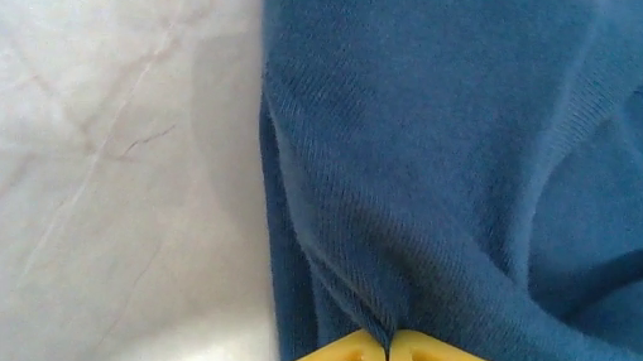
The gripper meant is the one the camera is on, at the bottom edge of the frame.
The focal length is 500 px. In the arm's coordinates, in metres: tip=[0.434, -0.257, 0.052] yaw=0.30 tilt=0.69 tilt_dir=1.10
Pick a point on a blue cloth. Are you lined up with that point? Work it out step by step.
Blue cloth: pixel (527, 171)
Where the gripper would land if lowered straight down: (325, 320)
Error right in the image ≈ 0.036 m
Error up in the image ≈ 0.036 m
Image right, in the arm's axes = (cos(yaw), sin(yaw)) = (cos(0.30), sin(0.30)) = (0.955, 0.296)
Image up, in the arm's axes = (-sin(yaw), cos(yaw)) = (-0.296, 0.955)
Move = error right · image right + error up · image up = 0.036 · (0.955, 0.296) + 0.036 · (-0.296, 0.955) = (0.024, 0.045) m
New position = tip + move = (0.434, -0.257) + (0.024, 0.045) = (0.458, -0.212) m
Length of the move = √(0.024² + 0.045²) = 0.051 m
Lined up (within 0.02 m)? 0.051 ≥ 0.02, so no
